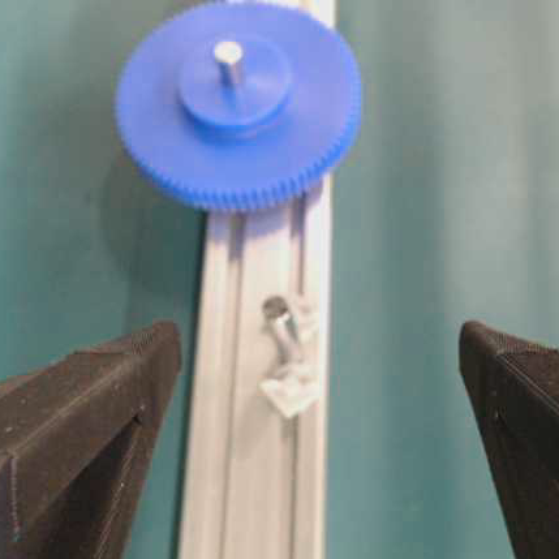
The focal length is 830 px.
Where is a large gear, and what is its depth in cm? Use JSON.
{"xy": [237, 100], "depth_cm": 40.5}
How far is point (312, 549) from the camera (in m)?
0.360
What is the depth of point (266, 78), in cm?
40.9
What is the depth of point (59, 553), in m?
0.126
